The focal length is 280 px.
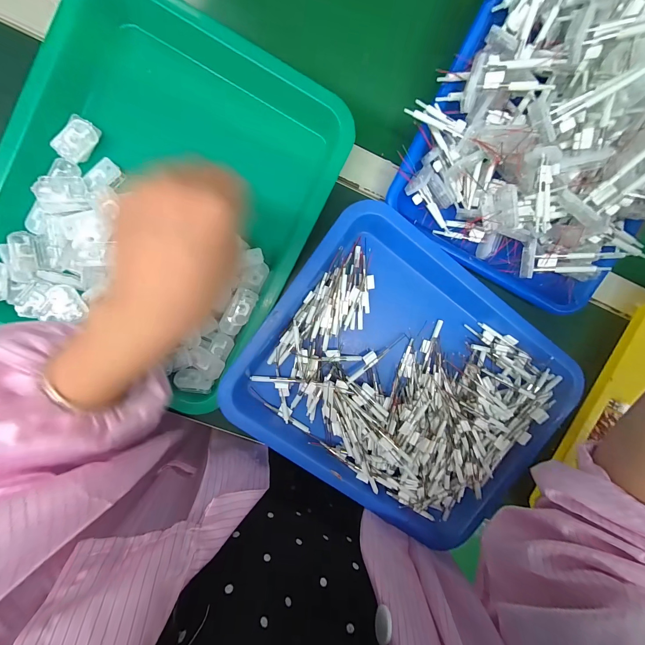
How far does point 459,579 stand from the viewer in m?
0.264

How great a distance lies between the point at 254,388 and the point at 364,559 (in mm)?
183

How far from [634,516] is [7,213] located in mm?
562

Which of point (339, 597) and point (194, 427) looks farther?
point (194, 427)

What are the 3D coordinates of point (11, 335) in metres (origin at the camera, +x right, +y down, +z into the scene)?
(-0.198, 0.008, 0.178)

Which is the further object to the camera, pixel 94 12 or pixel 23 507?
pixel 94 12

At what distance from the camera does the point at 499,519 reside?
28.1cm

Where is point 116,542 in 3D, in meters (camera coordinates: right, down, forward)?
(-0.131, 0.140, 0.178)

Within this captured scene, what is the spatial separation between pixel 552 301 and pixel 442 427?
18.1 cm

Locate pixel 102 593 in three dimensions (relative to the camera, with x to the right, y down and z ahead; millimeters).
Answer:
(-114, 141, 145)

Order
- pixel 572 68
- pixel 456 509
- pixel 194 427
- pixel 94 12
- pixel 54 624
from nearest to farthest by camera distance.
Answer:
pixel 54 624 < pixel 572 68 < pixel 94 12 < pixel 456 509 < pixel 194 427

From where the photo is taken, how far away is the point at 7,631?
0.440 feet

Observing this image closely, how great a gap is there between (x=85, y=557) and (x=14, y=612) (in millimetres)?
29

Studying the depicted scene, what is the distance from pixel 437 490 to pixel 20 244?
0.493 meters

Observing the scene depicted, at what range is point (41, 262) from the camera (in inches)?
10.36

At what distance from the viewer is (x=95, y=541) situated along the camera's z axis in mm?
175

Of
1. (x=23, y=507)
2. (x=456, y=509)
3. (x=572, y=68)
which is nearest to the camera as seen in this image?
(x=23, y=507)

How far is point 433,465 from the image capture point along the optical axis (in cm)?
30.7

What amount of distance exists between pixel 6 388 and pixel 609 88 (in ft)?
1.371

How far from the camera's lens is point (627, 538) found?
20.1 centimetres

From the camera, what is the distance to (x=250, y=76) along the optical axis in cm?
26.5

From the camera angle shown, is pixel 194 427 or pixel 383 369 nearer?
pixel 383 369

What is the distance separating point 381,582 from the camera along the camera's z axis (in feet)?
0.708
